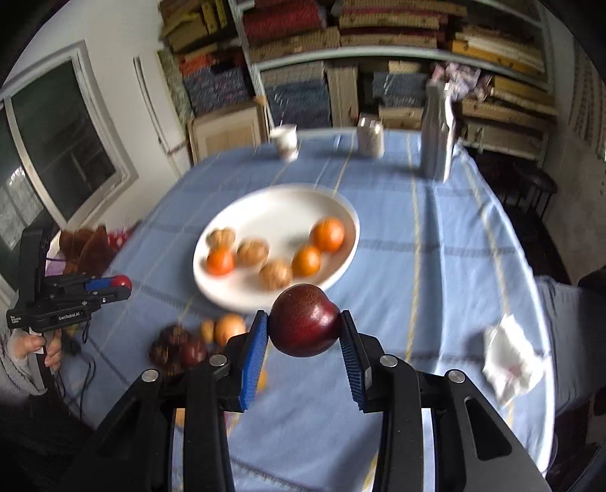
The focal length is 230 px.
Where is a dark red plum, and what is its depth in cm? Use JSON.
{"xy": [305, 319], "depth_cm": 11.1}
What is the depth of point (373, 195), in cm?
41.8
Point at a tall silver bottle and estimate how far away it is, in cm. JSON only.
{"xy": [436, 132], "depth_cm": 34.8}
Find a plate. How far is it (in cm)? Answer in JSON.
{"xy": [280, 204], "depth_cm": 42.4}
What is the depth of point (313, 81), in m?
1.086
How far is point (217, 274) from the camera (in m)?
0.319
